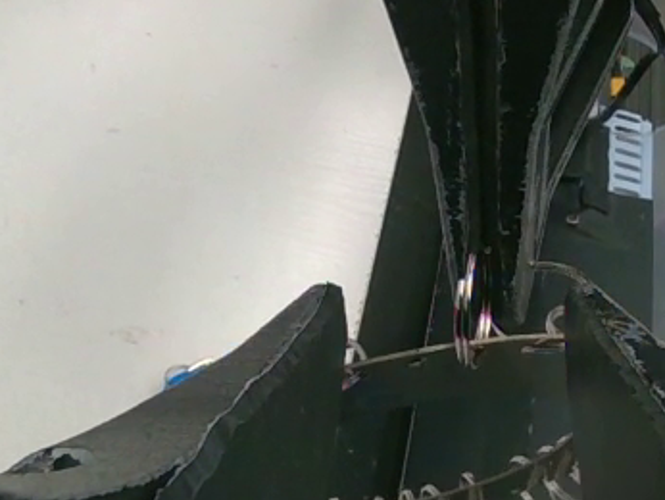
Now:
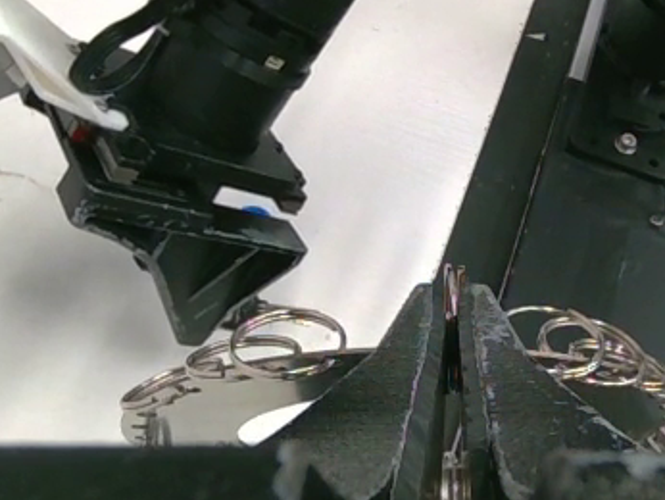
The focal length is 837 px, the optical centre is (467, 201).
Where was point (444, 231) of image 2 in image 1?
[368, 261]
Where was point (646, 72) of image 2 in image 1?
hidden
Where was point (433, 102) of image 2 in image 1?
[341, 132]
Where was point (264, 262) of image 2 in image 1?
moved
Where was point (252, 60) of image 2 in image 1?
moved
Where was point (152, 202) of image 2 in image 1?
moved
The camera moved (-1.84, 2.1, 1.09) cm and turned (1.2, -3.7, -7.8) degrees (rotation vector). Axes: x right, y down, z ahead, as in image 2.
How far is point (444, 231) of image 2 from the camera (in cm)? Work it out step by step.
Same point in image 1: (368, 261)
Lens distortion: small
Without the rotation = (368, 261) rotated by (-1.2, 3.7, 7.8) degrees = (414, 268)
Shift in y = 268 − 231 = 37 px
Pixels from centre = 268 − 201 = 67 px
Depth = (focal length × move down − pixels from centre × move ahead) / shift = (837 × 2.1 − 67 × 1.09) / 37 = (1757.7 − 73.03) / 37 = 1684.67 / 37 = 45.5 cm
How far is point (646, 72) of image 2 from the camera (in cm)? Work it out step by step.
Same point in image 1: hidden, so can't triangulate
Estimated depth ≈ 53.6 cm
